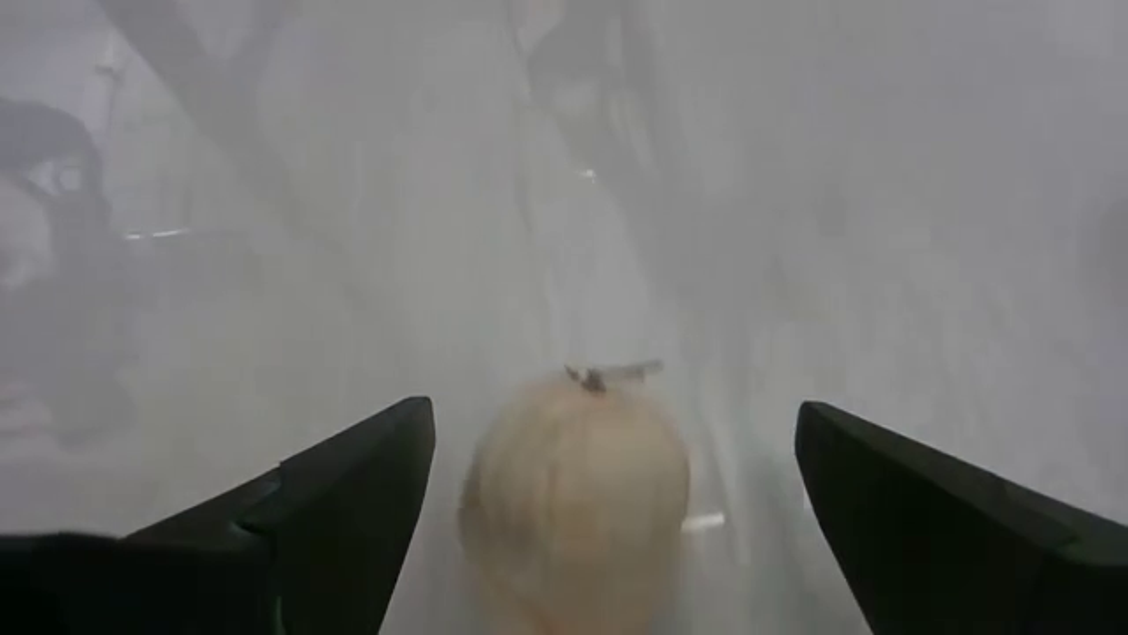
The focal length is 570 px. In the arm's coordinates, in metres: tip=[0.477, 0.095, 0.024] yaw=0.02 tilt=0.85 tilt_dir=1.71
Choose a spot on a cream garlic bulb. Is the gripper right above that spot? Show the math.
Cream garlic bulb: at (571, 494)
Going straight down, the gripper lands at: (622, 418)
Gap right in the image ≈ -0.007 m
Gap up in the image ≈ -0.017 m
Image right, in the arm's axes = (cos(yaw), sin(yaw)) = (cos(0.02), sin(0.02)) = (1.000, 0.020)
Image up, in the arm's axes = (-sin(yaw), cos(yaw)) = (-0.020, 1.000)
Move = gap right × image right + gap up × image up = -0.007 × (1.000, 0.020) + (-0.017) × (-0.020, 1.000) = (-0.007, -0.017) m
New position = tip + move = (0.477, 0.095) + (-0.007, -0.017) = (0.470, 0.078) m
Length of the move = √((-0.007)² + (-0.017)²) = 0.018 m
Lined up (within 0.02 m)? 0.018 < 0.02, so yes
